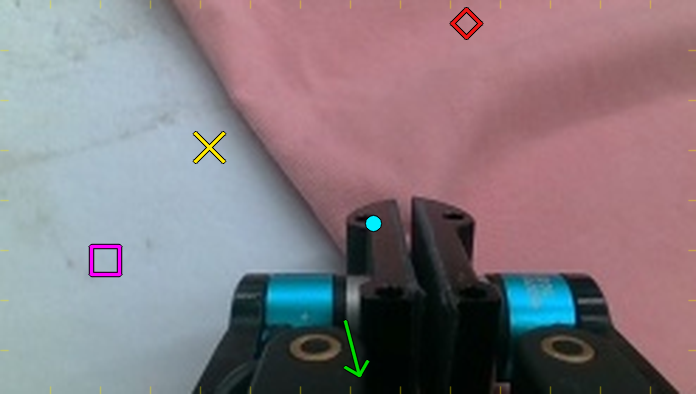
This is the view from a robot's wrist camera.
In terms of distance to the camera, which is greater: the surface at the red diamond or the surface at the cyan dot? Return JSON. {"value": "surface at the red diamond"}
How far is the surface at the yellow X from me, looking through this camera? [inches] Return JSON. {"value_in": 5.2}
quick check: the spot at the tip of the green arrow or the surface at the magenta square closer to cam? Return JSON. {"value": "spot at the tip of the green arrow"}
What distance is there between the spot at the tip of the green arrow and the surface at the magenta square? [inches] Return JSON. {"value_in": 2.5}
